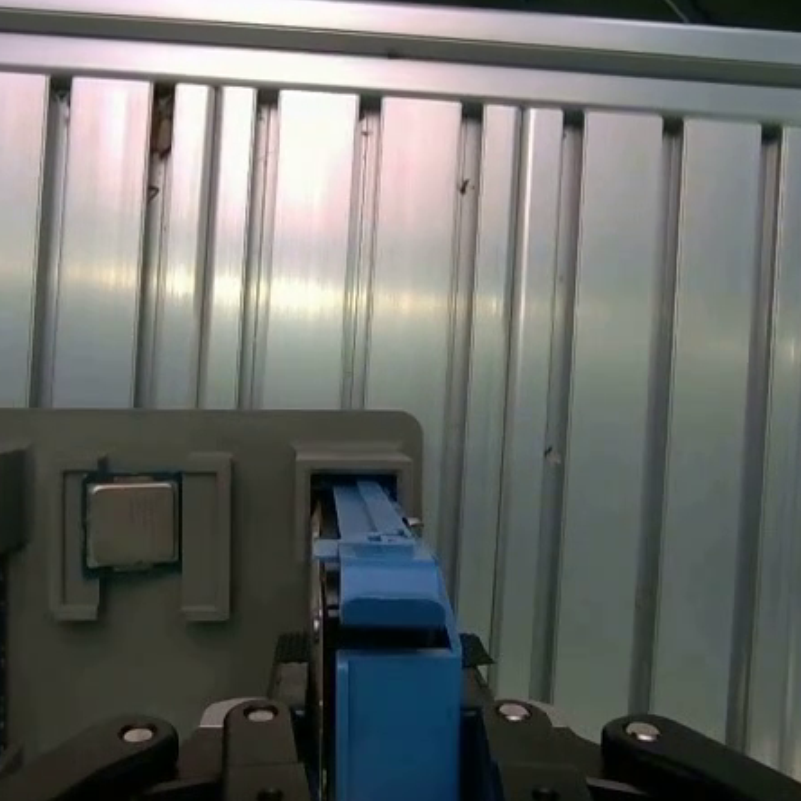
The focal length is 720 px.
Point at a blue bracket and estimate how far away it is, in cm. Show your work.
Pixel: (399, 650)
Endpoints: (337, 651), (459, 641)
Size in the image = sqrt((459 - 337)**2 + (651 - 641)**2) = 122 px
Real size ~ 2.2 cm
Depth = focal length * real size / size in the image = 720 * 2.2 / 122 = 13.0 cm
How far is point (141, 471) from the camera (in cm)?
26.2
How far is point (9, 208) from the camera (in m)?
0.27
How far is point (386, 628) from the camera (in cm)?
12.7
